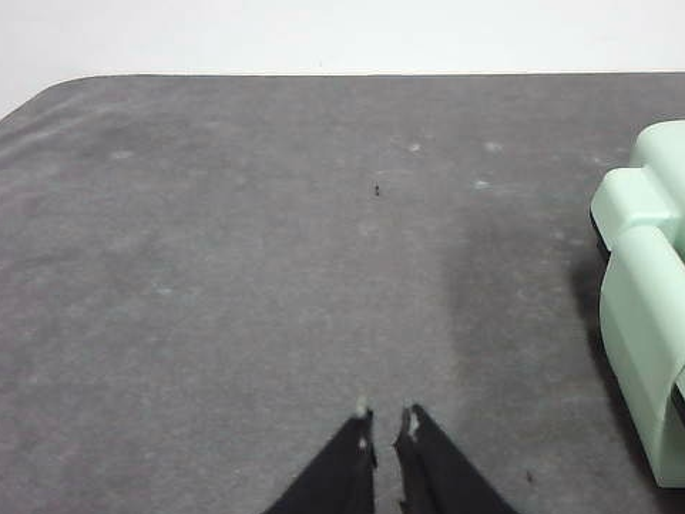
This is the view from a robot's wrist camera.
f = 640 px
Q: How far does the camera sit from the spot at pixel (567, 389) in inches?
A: 11
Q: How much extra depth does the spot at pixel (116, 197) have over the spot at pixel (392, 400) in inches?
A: 7
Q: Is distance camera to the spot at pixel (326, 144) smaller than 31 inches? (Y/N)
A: Y
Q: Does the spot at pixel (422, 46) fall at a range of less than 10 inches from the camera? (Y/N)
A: N
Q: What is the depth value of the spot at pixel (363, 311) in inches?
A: 13
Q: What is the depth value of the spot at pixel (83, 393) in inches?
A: 12
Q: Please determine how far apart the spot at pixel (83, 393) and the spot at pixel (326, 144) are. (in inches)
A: 12
